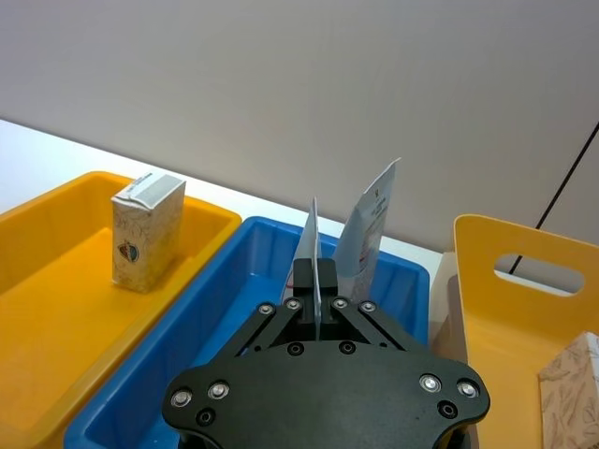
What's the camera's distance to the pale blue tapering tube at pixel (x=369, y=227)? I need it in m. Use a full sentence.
In this image, the depth of the pale blue tapering tube at pixel (x=369, y=227) is roughly 0.224 meters.
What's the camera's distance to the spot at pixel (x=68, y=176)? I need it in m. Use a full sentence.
In this image, the depth of the spot at pixel (x=68, y=176) is roughly 0.474 meters.
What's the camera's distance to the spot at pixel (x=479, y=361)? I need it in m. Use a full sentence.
In this image, the depth of the spot at pixel (x=479, y=361) is roughly 0.342 meters.
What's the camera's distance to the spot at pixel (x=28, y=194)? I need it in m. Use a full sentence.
In this image, the depth of the spot at pixel (x=28, y=194) is roughly 0.429 meters.
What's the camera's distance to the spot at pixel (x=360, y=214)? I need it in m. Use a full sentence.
In this image, the depth of the spot at pixel (x=360, y=214) is roughly 0.208 meters.
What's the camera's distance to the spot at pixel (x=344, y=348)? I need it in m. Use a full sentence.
In this image, the depth of the spot at pixel (x=344, y=348) is roughly 0.121 meters.
